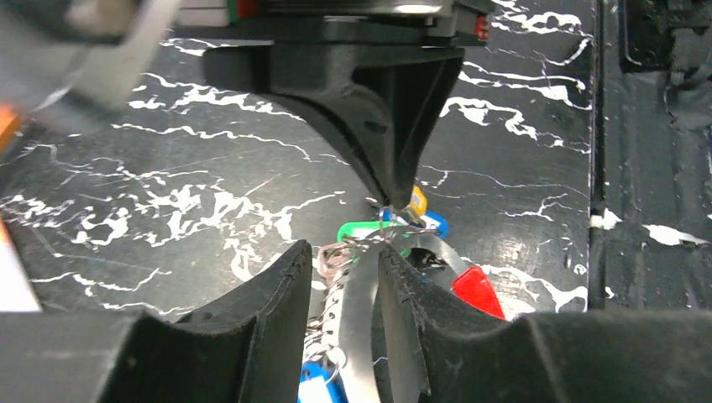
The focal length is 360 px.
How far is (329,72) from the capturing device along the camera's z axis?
0.083 meters

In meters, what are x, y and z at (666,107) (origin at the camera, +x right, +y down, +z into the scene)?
(0.223, -0.069, 0.253)

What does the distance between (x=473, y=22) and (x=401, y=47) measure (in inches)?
1.67

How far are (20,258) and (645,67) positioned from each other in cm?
48.6

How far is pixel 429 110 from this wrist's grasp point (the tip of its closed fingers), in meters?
0.074

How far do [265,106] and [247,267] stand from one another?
0.138m

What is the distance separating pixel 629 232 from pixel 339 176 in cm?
18.7

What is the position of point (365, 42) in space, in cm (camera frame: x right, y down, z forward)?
(0.4, -3.8, 8.5)

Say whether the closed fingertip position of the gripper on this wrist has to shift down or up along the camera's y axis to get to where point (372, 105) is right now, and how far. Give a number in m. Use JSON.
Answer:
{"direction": "up", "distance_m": 0.046}

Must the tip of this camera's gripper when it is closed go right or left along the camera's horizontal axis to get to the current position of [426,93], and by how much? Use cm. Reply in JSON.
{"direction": "right", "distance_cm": 3.4}

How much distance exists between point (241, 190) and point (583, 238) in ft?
0.752

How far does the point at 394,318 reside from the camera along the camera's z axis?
0.297 feet

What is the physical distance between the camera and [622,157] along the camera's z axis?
241 millimetres

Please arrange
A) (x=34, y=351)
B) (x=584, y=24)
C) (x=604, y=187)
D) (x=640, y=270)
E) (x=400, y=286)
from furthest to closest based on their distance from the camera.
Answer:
(x=584, y=24) > (x=604, y=187) > (x=640, y=270) > (x=400, y=286) > (x=34, y=351)

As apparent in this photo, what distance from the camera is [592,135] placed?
0.249 m

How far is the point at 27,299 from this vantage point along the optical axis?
0.244m

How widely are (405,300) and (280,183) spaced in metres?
0.196

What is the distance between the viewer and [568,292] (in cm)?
20.7

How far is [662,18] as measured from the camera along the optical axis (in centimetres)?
28.0

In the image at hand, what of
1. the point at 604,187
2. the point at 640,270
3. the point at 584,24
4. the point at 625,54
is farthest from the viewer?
the point at 584,24

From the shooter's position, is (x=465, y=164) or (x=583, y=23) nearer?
(x=465, y=164)

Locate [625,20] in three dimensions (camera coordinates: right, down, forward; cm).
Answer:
(22.1, -14.7, 28.6)

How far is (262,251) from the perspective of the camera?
0.244 m

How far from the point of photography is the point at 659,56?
0.265 m

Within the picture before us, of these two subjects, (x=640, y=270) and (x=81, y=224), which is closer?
(x=640, y=270)

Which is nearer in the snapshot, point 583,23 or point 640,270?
point 640,270

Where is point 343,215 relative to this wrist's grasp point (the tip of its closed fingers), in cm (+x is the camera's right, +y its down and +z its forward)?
(-0.1, -1.1, 9.8)
